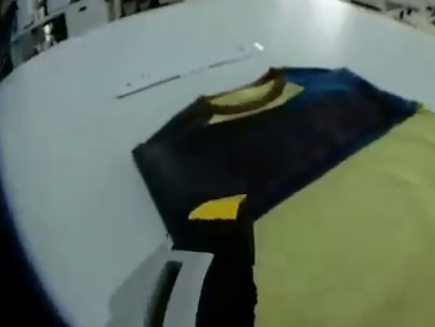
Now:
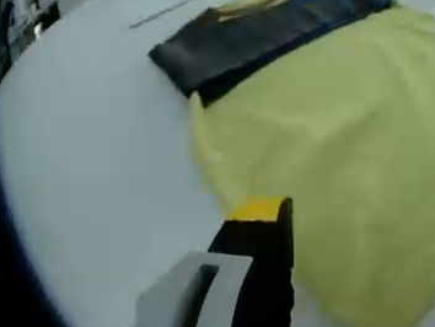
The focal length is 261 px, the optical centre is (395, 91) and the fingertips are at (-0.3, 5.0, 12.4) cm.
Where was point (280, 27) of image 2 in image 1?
[286, 147]
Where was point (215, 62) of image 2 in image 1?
[207, 190]
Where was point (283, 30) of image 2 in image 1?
[289, 152]
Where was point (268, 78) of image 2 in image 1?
[273, 231]
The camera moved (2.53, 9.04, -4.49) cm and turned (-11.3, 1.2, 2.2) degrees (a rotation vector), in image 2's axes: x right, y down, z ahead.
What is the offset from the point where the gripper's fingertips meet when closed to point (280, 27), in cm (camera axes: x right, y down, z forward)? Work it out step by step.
Same point in image 1: (286, 147)
Lens distortion: too large to triangulate
Depth by eye: about 28.9 cm
Right of the camera: about -14.0 cm
Down from the camera: about -7.7 cm
Offset = (right, down, depth) - fingertips = (-14.0, -7.7, 28.9) - (-0.3, 5.0, 12.4) = (-13.7, -12.7, 16.5) cm
Would closing now pinch that exact spot? no
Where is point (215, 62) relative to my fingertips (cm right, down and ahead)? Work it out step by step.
Same point in image 1: (207, 190)
Lens distortion: too large to triangulate
Depth by eye: about 22.3 cm
Right of the camera: about -18.7 cm
Down from the camera: about -3.0 cm
Offset = (right, down, depth) - fingertips = (-18.7, -3.0, 22.3) - (-0.3, 5.0, 12.4) = (-18.4, -8.0, 9.9) cm
Would closing now pinch that exact spot? no
